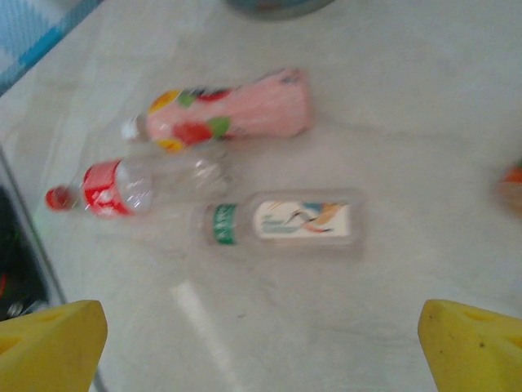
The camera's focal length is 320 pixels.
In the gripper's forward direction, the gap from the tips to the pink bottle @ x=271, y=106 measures 24cm.
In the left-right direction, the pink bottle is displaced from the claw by 1cm to the right.
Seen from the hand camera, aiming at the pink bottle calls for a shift up.
